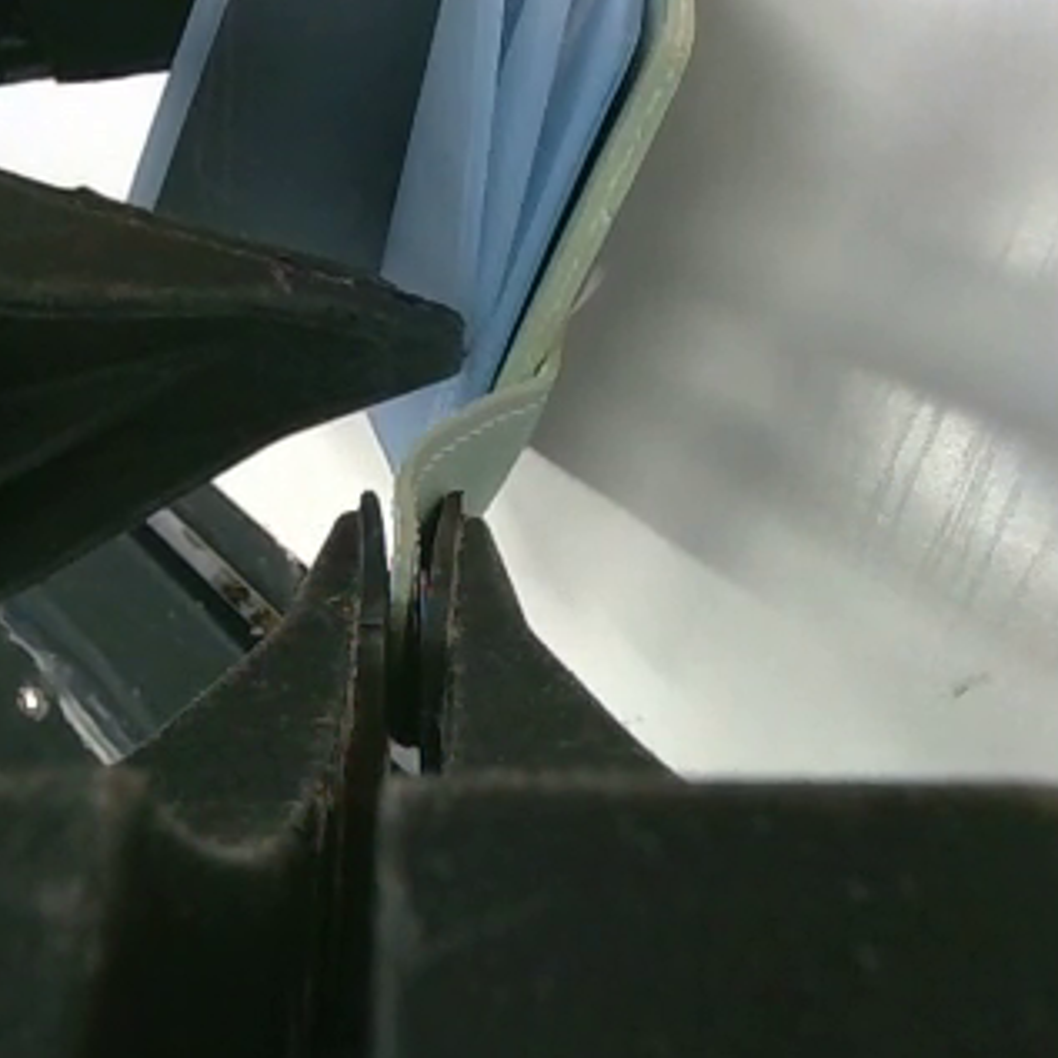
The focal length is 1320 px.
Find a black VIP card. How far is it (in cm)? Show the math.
Location: (292, 145)
Endpoints: (230, 0), (426, 66)
Span in the image = √((426 - 230)² + (66 - 0)²) = 207 px
True span ≈ 3.2 cm
Depth = focal length × true span / span in the image = 1320 × 3.2 / 207 = 20.4 cm
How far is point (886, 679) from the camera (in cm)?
19.8
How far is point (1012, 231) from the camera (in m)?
0.176
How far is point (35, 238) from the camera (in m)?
0.135
